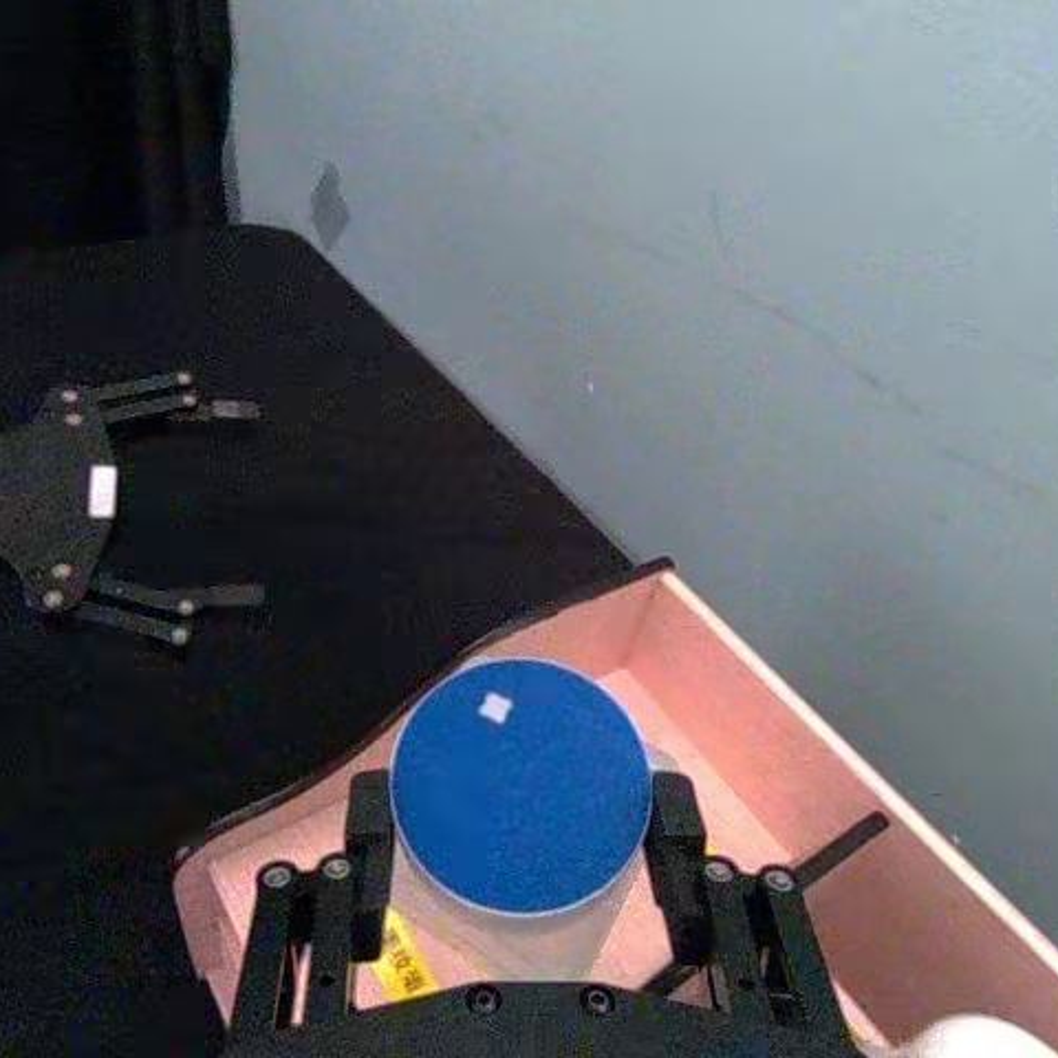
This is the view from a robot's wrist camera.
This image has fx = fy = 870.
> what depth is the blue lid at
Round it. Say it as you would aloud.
Six inches.
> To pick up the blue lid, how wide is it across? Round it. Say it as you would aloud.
Two inches.
